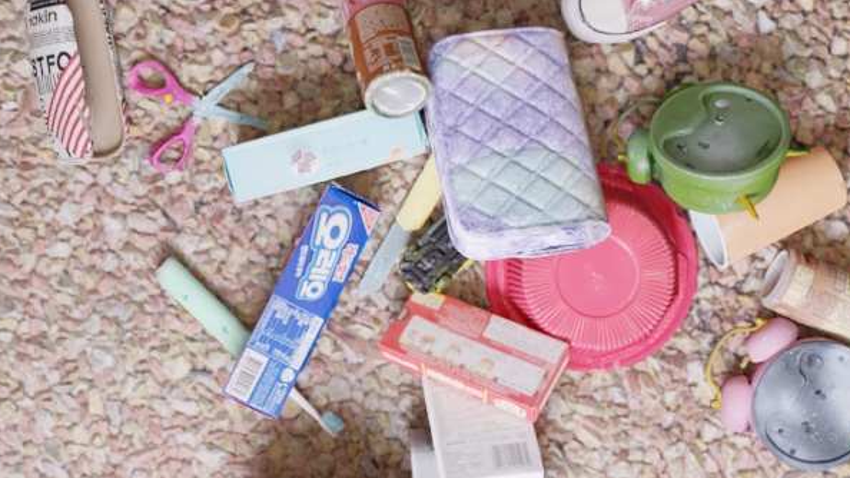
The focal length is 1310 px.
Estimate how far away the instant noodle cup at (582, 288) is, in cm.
116.6
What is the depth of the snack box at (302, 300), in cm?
115.5
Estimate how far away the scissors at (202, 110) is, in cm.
117.8
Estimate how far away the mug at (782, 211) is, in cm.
115.8
